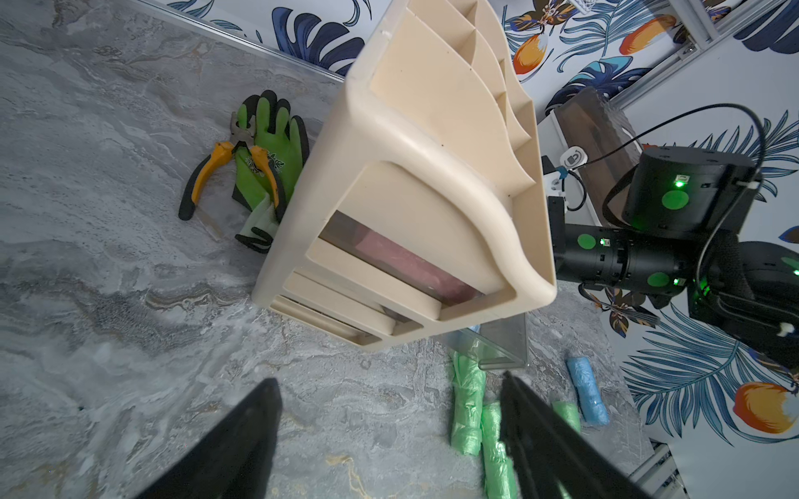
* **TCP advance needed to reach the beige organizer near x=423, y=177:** 4.8 centimetres
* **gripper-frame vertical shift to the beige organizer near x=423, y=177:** 5.7 centimetres up
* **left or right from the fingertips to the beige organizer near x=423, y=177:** right
